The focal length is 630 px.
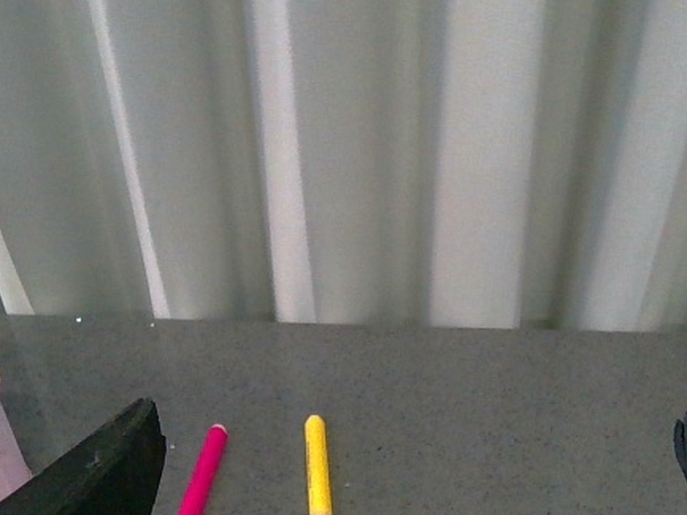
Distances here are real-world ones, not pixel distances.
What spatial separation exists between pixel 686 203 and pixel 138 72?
1.676 feet

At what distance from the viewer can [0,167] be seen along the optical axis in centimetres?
60.5

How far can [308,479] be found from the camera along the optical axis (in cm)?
45.2

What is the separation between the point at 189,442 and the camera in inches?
19.90

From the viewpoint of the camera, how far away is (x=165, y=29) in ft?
1.798

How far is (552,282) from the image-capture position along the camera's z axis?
0.675 metres

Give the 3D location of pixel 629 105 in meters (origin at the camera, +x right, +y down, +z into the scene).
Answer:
(0.248, -0.132, 0.545)

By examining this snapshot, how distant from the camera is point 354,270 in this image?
65.2 cm

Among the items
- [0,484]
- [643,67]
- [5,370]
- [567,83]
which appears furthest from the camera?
[5,370]

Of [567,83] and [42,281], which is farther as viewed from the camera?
[42,281]

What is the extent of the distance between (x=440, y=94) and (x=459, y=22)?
0.213 feet

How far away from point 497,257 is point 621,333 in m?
0.150

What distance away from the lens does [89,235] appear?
690 mm

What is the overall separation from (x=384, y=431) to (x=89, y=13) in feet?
1.433

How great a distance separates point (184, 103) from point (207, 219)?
0.119 meters

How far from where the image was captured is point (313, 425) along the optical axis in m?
0.494

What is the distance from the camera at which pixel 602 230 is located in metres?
0.612

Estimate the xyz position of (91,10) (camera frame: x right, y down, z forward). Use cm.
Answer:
(-20.8, -20.4, 52.9)

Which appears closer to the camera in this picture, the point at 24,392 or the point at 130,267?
the point at 24,392

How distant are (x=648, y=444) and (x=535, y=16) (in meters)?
0.349

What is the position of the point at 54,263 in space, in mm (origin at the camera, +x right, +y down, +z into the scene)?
(-306, 7, 676)

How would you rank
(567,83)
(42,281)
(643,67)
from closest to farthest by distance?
(643,67), (567,83), (42,281)

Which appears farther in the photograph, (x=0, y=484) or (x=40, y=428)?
(x=40, y=428)
